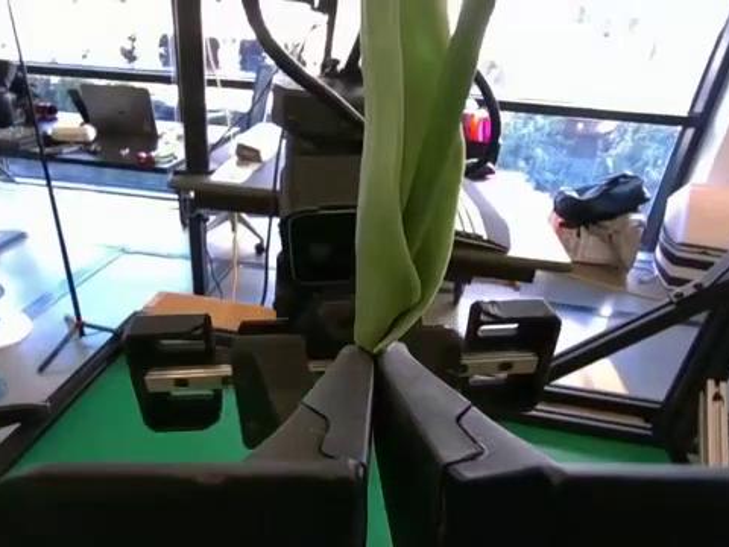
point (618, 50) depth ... 3.05 metres
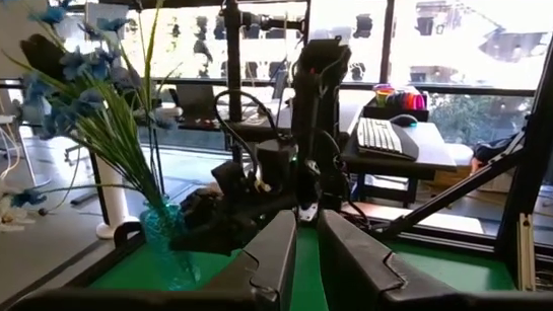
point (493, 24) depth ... 2.98 metres
